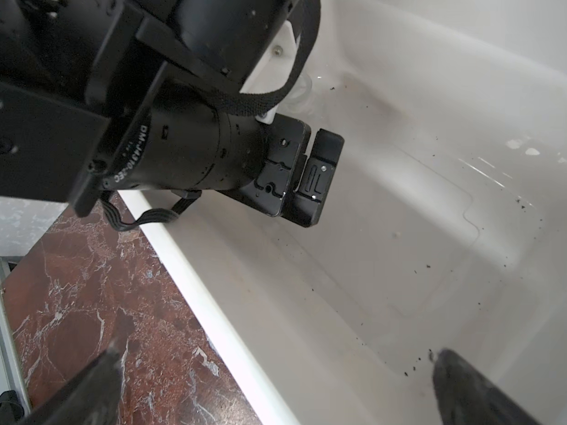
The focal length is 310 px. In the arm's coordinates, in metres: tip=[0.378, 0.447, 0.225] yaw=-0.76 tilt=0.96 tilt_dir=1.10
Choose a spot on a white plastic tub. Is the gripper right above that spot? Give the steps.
White plastic tub: at (519, 72)
Going straight down, the gripper lands at: (360, 347)
Gap right in the picture ≈ 0.129 m
Gap up in the picture ≈ 0.147 m
Picture right, in the arm's axes = (cos(yaw), sin(yaw)) = (cos(-0.76), sin(-0.76)) = (0.725, -0.689)
Picture up, in the arm's axes = (-sin(yaw), cos(yaw)) = (0.689, 0.725)
Move = gap right · picture right + gap up · picture up = 0.129 · (0.725, -0.689) + 0.147 · (0.689, 0.725) = (0.195, 0.018) m
Goal = tip + move = (0.378, 0.447) + (0.195, 0.018) = (0.573, 0.465) m
Distance to move = √(0.195² + 0.018²) = 0.196 m
Lined up (within 0.02 m)? 0.196 ≥ 0.02, so no
